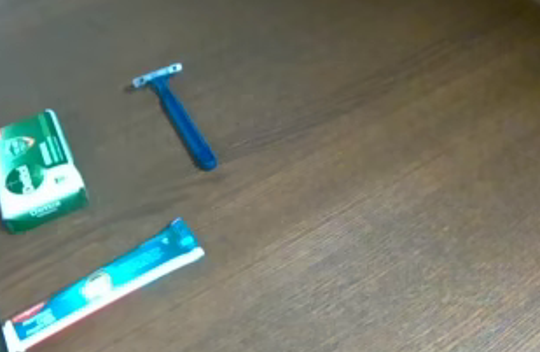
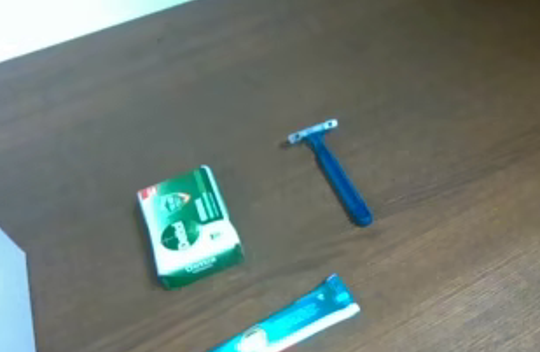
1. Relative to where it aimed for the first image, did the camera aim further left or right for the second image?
left
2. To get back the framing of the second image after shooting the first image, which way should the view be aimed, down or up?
up
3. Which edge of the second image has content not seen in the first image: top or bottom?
top
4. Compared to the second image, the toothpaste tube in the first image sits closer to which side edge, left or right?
left
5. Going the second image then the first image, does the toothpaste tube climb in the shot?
yes
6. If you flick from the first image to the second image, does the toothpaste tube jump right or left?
right
